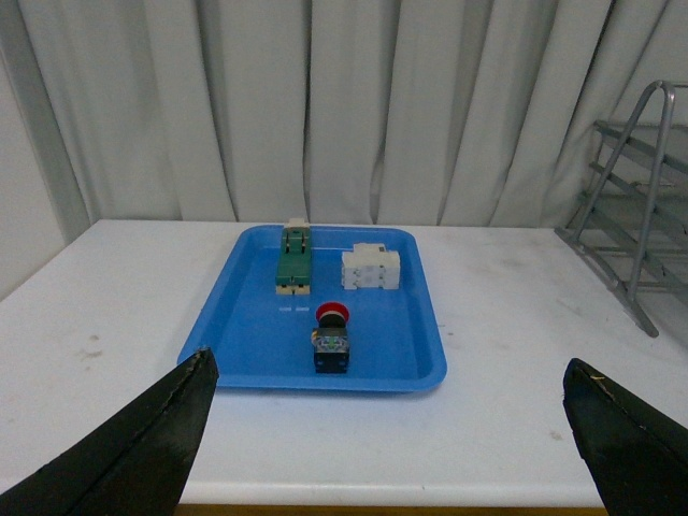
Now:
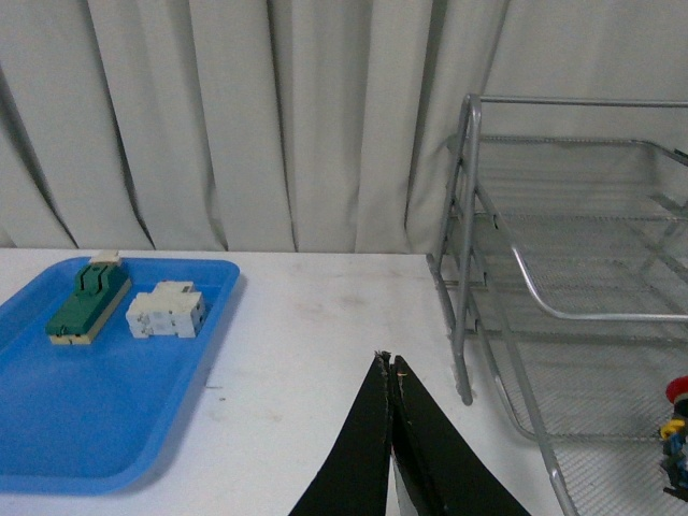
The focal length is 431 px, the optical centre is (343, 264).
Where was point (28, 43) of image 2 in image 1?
[74, 33]
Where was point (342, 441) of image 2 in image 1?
on the gripper
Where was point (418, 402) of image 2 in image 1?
on the gripper
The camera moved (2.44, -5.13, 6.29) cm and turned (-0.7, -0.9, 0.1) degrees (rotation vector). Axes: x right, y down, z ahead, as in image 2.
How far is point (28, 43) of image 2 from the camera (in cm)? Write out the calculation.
Match in image 1: (74, 33)
Lens distortion: small
With the camera's turn undone = (74, 33) rotated by (0.7, 0.9, -0.1) degrees = (81, 29)
Shift in x = 81 - 28 = 53 px
Pixels from centre = 81 - 343 = -262 px
Depth = (focal length · move right - pixels from centre · move ahead) / shift = (431 · 2.44 - (-262) · 6.29) / 53 = (1051.64 - (-1647.98)) / 53 = 2699.62 / 53 = 50.9 cm
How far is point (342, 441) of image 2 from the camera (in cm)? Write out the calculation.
Match in image 1: it moves with the camera, so can't triangulate
Depth ≈ 7.0 cm
